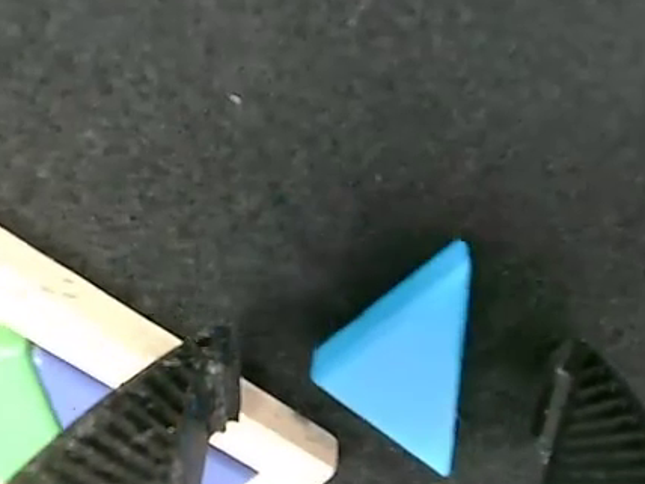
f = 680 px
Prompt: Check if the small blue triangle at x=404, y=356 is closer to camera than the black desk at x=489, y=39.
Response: no

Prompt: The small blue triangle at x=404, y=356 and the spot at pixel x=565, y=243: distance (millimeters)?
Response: around 32 millimeters

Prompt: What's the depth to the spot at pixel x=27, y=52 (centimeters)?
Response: around 10.1 centimeters

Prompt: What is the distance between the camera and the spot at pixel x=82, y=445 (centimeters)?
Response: around 9.5 centimeters

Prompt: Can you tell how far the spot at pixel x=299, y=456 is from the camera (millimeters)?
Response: around 129 millimeters

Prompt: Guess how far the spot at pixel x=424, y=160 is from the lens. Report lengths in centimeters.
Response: around 10.6 centimeters

